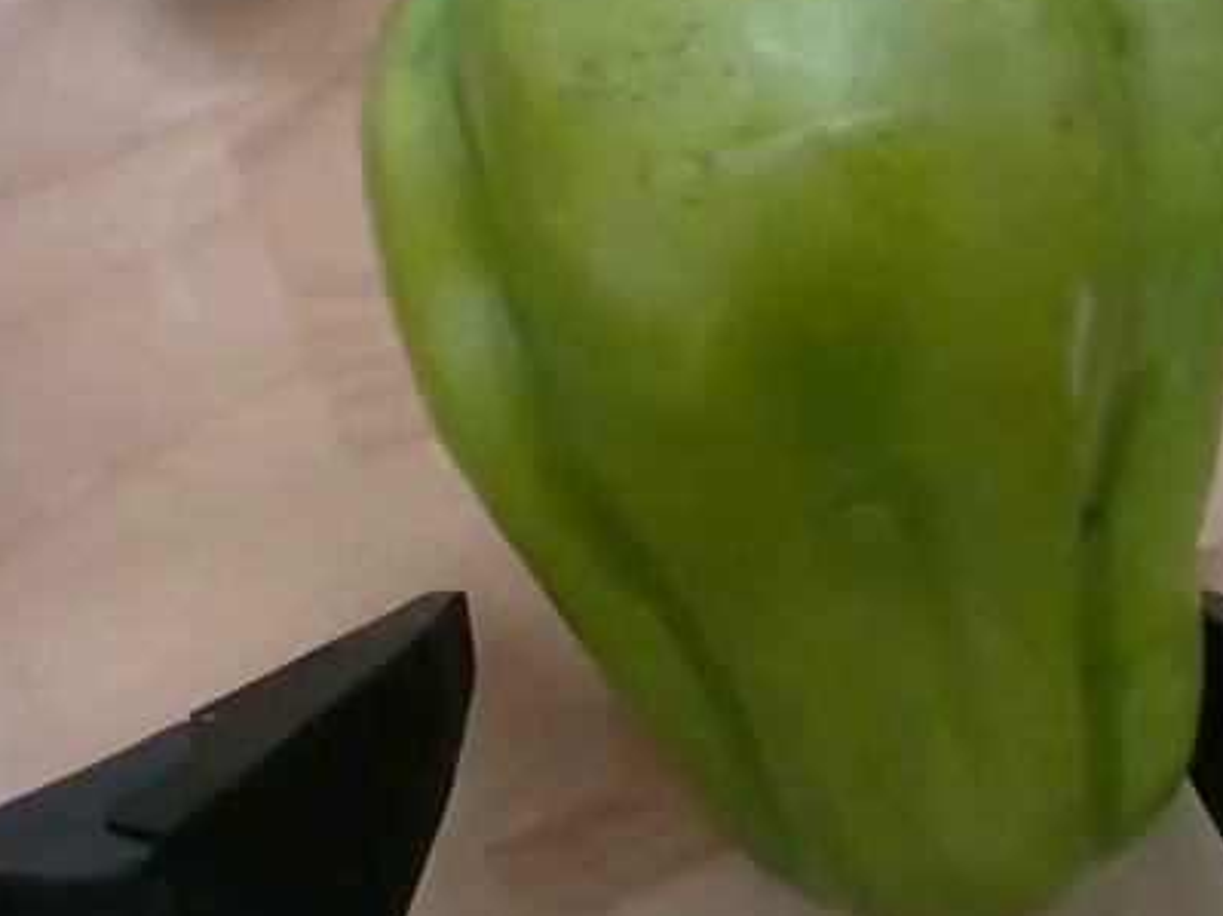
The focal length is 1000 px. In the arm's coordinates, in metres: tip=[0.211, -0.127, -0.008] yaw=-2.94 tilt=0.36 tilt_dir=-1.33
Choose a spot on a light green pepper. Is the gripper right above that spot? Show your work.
Light green pepper: at (829, 366)
Where the gripper would land: (803, 640)
Error right in the picture ≈ -0.002 m
Error up in the picture ≈ 0.025 m
Picture right, in the arm's axes = (cos(yaw), sin(yaw)) = (cos(-2.94), sin(-2.94)) = (-0.980, -0.200)
Picture up, in the arm's axes = (-sin(yaw), cos(yaw)) = (0.200, -0.980)
Move = error right × picture right + error up × picture up = -0.002 × (-0.980, -0.200) + 0.025 × (0.200, -0.980) = (0.007, -0.024) m
New position = tip + move = (0.211, -0.127) + (0.007, -0.024) = (0.218, -0.151) m
Distance to move = √(0.007² + (-0.024)²) = 0.025 m
Lined up (within 0.02 m)? 0.025 ≥ 0.02, so no
